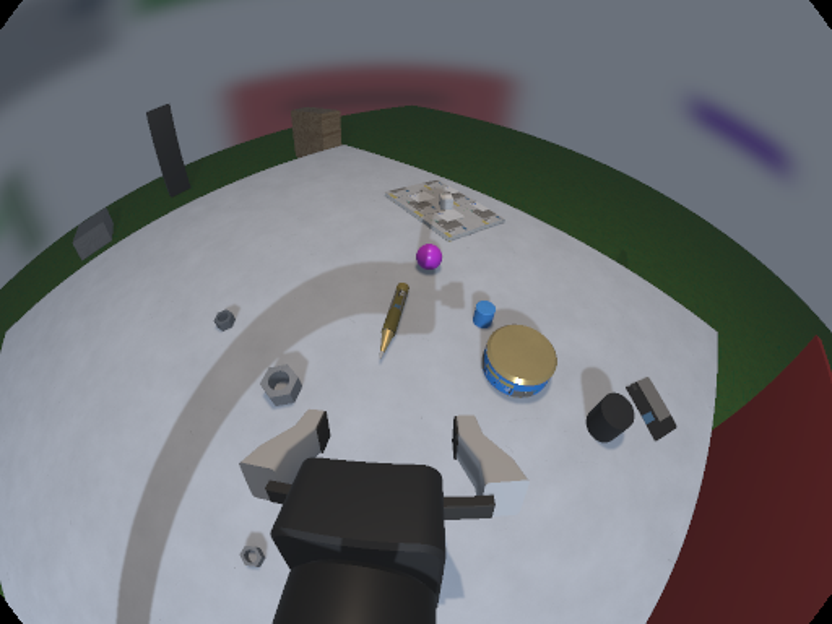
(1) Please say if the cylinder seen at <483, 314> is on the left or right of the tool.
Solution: Easy: right.
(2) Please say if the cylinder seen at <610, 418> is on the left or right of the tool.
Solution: Easy: right.
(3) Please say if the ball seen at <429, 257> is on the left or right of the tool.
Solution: Easy: right.
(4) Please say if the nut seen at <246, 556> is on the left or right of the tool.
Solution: Easy: left.
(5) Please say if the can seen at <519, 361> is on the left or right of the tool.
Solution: Easy: right.
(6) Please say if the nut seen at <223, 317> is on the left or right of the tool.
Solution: Easy: left.
